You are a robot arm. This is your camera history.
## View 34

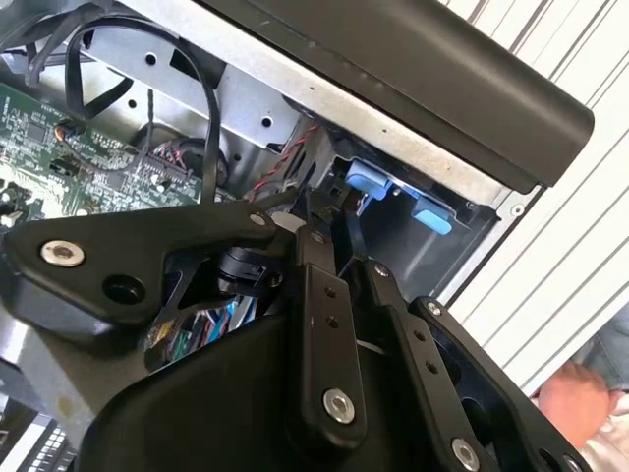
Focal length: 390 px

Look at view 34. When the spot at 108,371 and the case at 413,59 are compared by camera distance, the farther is the case at 413,59.
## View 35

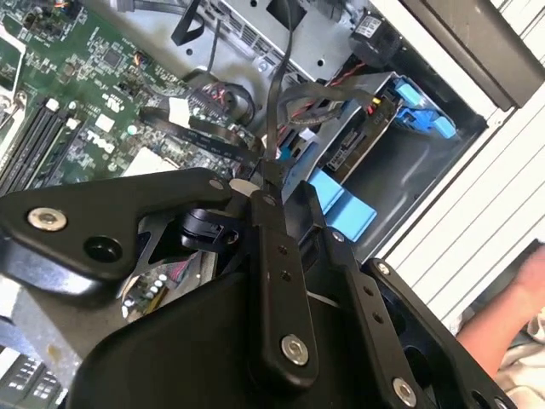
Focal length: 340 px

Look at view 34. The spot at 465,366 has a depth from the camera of 10.2 centimeters.
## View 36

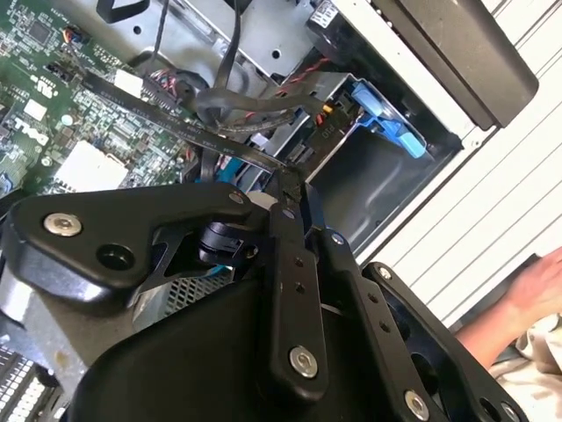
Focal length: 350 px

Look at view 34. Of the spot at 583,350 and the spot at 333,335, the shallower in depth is the spot at 333,335.
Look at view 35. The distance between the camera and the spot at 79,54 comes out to 29.1 centimeters.
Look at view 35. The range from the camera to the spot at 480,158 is 39.9 centimeters.
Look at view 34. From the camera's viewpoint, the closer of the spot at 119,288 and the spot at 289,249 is the spot at 119,288.
